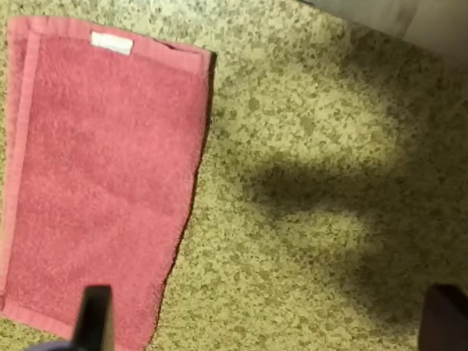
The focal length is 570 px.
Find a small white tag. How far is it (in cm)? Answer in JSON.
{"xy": [110, 43], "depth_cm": 39.7}
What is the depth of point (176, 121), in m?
0.408
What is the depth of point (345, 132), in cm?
40.4
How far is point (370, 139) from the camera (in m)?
0.403
